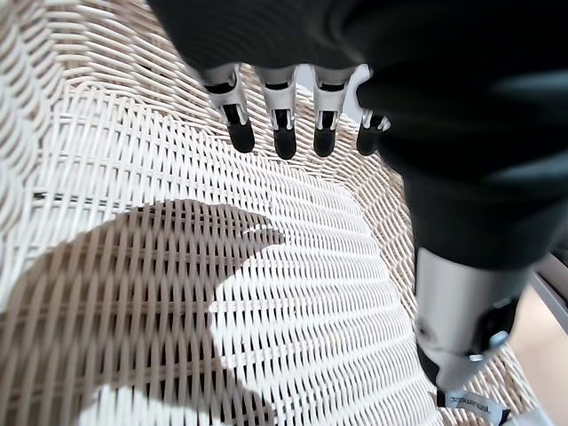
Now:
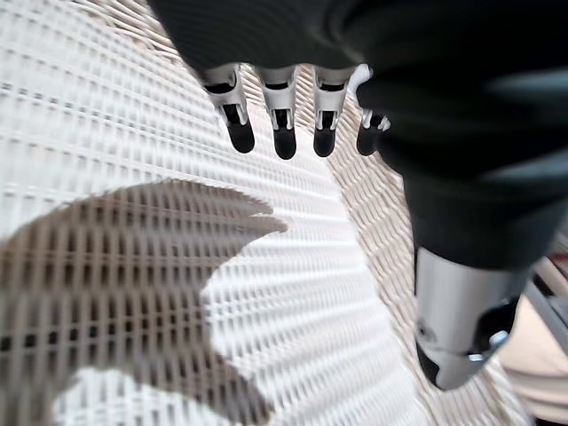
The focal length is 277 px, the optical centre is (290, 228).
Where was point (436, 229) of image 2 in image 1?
on the gripper
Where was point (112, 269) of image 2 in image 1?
[169, 379]
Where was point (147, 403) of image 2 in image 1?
out of view
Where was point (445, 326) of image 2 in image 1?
on the gripper
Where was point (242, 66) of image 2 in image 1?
hidden
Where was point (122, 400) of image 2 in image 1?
out of view
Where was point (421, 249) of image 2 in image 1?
on the gripper
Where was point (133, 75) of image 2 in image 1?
[183, 163]
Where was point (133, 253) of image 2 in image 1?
[187, 357]
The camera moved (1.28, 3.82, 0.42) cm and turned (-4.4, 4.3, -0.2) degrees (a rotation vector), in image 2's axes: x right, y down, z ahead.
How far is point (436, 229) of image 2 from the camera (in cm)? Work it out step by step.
Same point in image 1: it moves with the camera, so can't triangulate
Depth by eye: about 6.0 cm
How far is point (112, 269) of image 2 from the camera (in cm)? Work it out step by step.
Same point in image 1: (169, 379)
Lens distortion: small
With the camera's turn undone = (169, 379) rotated by (4.4, -4.3, 0.2) degrees = (148, 357)
Parallax in y = 357 - 269 = 88 px
Pixels from centre = 357 - 228 = 129 px
Depth = (focal length * move down - pixels from centre * move ahead) / parallax = (277 * 3.82 - 129 * 0.42) / 88 = (1058.14 - 54.18) / 88 = 1003.96 / 88 = 11.4 cm
